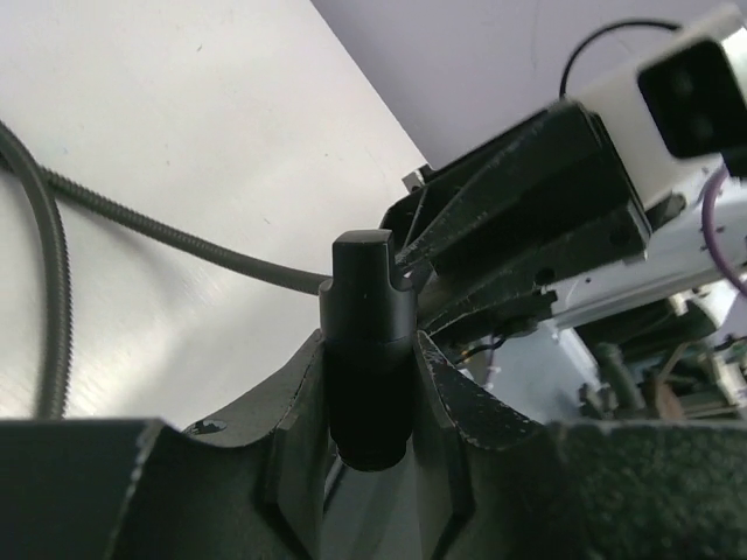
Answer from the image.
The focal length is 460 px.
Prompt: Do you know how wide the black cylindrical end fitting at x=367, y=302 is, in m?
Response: Somewhere near 0.02 meters.

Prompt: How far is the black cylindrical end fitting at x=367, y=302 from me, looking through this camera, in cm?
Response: It's about 11 centimeters away.

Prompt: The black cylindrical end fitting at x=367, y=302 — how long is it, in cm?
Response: That's around 6 centimeters.

